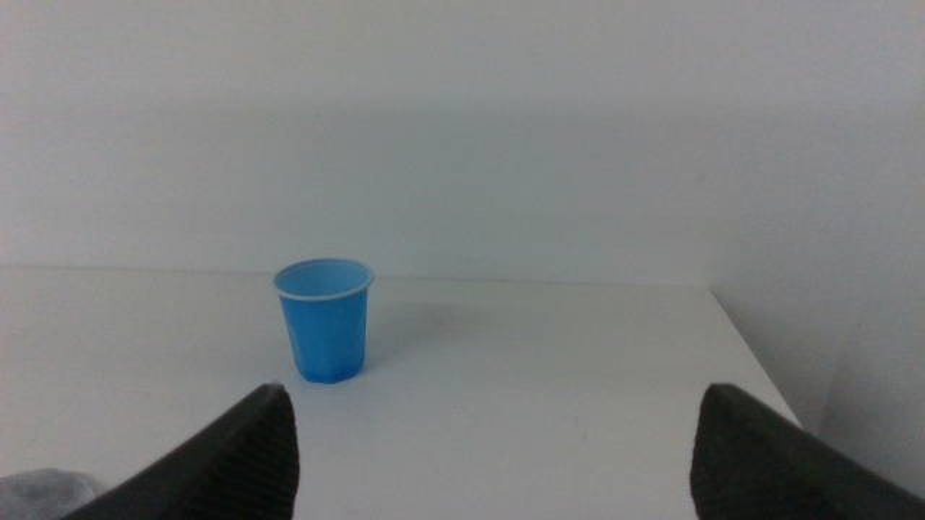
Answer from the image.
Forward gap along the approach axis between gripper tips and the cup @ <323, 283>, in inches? 14.6 in
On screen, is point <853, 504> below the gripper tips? yes
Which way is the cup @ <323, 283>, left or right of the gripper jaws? left
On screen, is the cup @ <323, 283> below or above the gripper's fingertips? above
